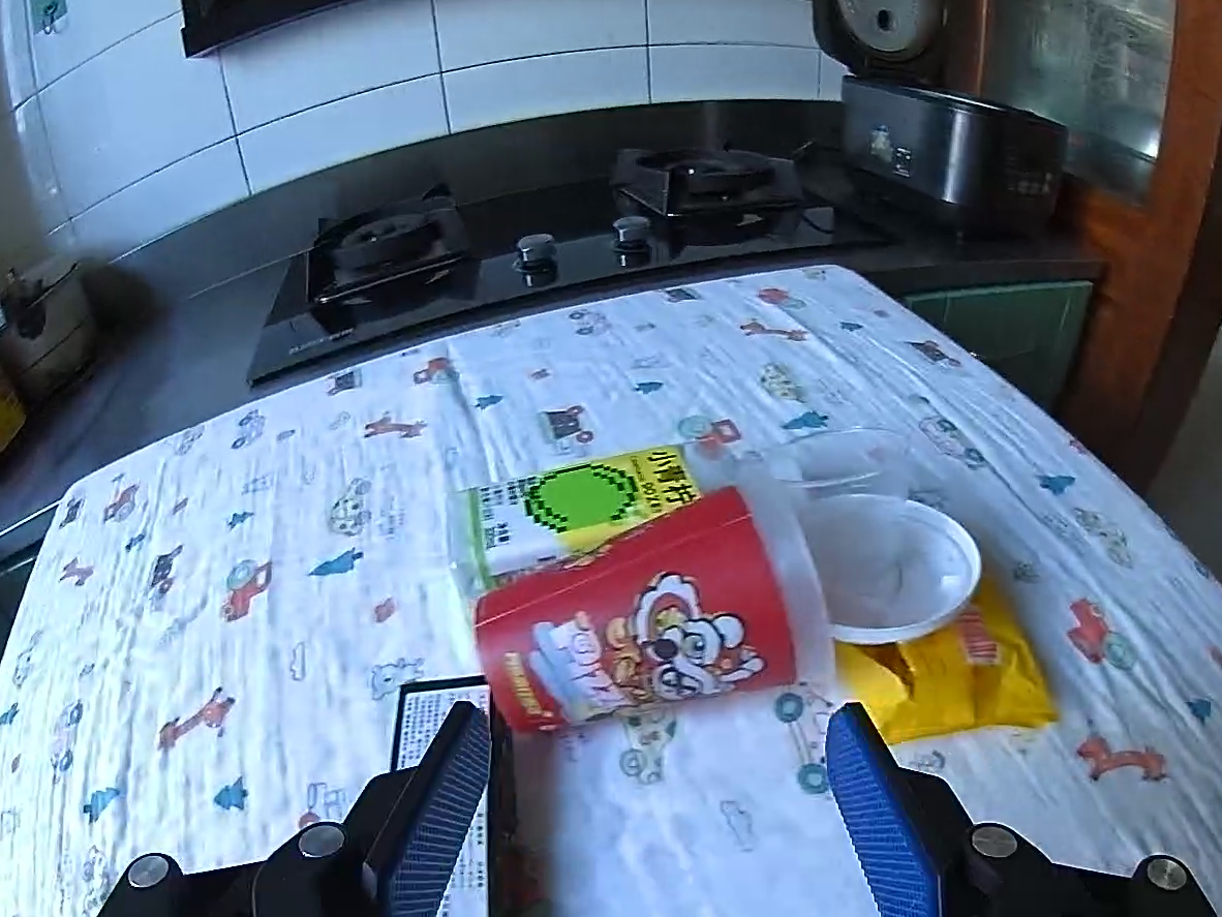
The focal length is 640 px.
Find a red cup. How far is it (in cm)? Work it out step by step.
Position in the image: (673, 613)
Edge pixels: (477, 648), (814, 573)
Span in the image = √((814 − 477)² + (648 − 573)²) = 345 px
Physical span ≈ 11.6 cm
Distance = focal length × physical span / span in the image = 640 × 11.6 / 345 = 21.5 cm
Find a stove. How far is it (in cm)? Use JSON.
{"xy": [397, 268], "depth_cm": 63.2}
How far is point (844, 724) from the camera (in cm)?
11.0
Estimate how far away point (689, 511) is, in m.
0.223
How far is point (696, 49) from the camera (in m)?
0.803
